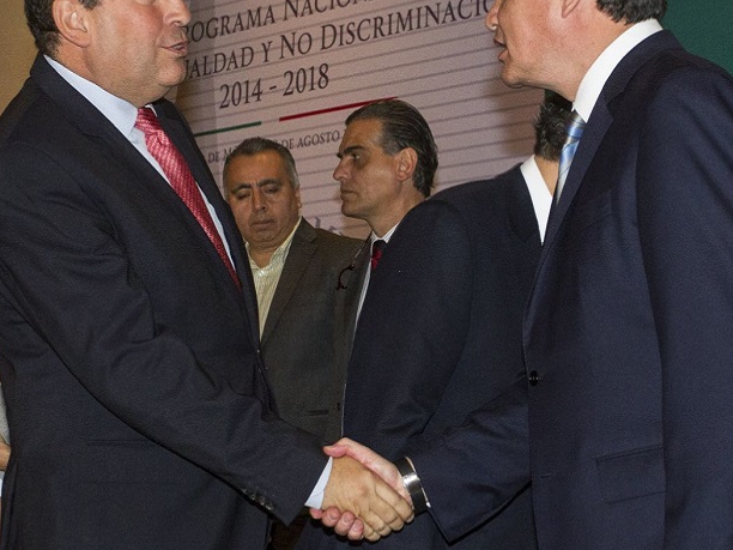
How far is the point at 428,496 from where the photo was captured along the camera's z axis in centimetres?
253

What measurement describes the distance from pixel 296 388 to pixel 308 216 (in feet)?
4.11

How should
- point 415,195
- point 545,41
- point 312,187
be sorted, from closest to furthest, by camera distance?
1. point 545,41
2. point 415,195
3. point 312,187

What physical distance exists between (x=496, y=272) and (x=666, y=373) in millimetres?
922

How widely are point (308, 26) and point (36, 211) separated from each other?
12.7ft

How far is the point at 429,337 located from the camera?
100 inches

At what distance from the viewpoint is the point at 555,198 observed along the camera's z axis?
203 cm

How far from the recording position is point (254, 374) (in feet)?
8.01

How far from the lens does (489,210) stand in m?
2.66

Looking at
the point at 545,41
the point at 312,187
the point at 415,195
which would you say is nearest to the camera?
the point at 545,41

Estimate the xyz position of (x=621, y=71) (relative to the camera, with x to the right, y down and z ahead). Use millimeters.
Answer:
(393, -315, 2028)

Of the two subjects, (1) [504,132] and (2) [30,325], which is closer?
(2) [30,325]

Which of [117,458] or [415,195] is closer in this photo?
[117,458]

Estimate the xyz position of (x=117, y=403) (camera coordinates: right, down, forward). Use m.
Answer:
(-0.42, 0.21, 2.20)

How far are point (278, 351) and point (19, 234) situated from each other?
8.61ft

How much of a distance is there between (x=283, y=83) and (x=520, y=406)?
3.72 meters

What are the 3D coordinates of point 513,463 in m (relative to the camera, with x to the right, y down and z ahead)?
(0.28, 0.36, 2.55)

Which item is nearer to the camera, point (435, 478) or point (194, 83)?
point (435, 478)

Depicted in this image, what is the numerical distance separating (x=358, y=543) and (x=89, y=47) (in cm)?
109

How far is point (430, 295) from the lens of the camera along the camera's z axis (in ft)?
8.41

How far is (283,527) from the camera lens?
5057 millimetres

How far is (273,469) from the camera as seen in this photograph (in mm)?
2272

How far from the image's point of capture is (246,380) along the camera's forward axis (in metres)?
2.41
